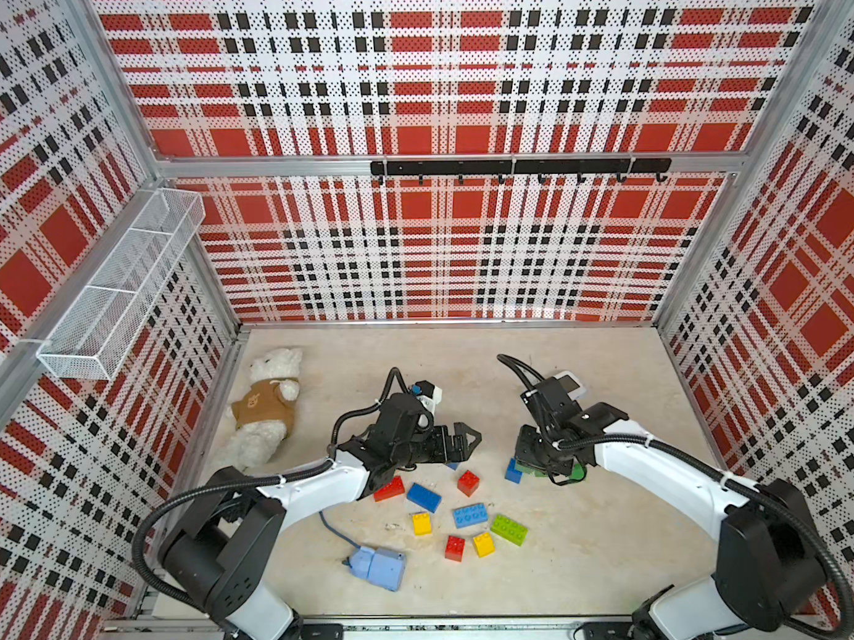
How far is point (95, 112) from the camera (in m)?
0.78
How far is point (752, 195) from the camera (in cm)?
93.3
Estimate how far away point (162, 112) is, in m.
0.85
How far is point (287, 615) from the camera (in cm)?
63.6
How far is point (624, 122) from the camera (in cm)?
86.9
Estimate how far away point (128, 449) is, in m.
0.85
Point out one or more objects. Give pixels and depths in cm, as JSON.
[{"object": "white teddy bear brown shirt", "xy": [263, 419], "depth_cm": 95.1}, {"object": "red small lego brick", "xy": [468, 482], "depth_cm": 90.5}, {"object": "black hook rail", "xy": [620, 168], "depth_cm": 90.9}, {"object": "red square lego brick", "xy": [455, 547], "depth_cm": 82.4}, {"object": "white wire mesh basket", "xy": [89, 341], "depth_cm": 69.4}, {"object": "yellow square lego brick", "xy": [422, 523], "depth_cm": 87.2}]
